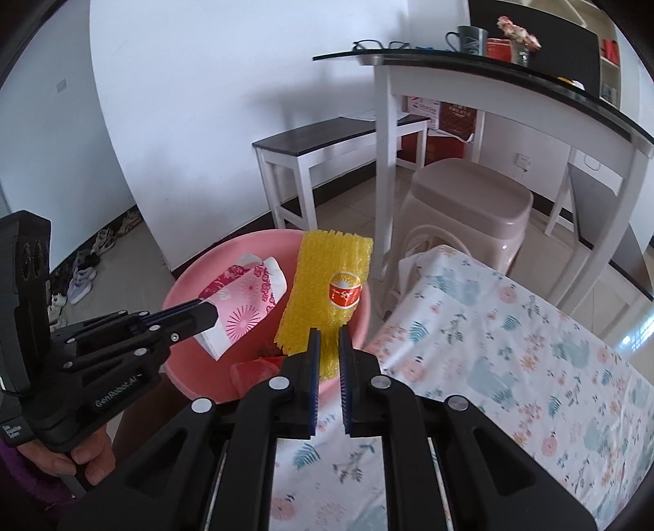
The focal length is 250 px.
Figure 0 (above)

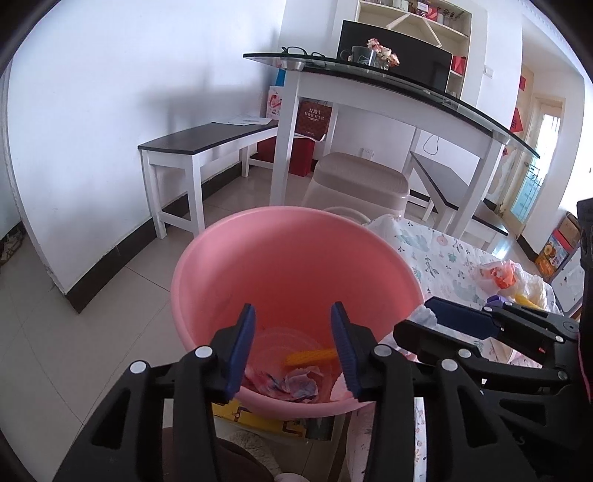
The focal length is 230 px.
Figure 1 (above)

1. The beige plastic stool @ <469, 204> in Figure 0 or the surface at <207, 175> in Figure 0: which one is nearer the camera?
the beige plastic stool @ <469, 204> in Figure 0
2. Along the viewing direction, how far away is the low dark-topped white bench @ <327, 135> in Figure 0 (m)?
0.875 meters
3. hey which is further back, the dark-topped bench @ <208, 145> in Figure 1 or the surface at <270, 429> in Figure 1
the dark-topped bench @ <208, 145> in Figure 1
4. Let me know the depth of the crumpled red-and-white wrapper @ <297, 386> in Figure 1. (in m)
0.243 meters
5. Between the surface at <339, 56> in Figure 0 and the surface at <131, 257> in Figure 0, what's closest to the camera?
the surface at <339, 56> in Figure 0
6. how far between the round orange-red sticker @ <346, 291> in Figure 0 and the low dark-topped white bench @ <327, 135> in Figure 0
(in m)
0.922 meters
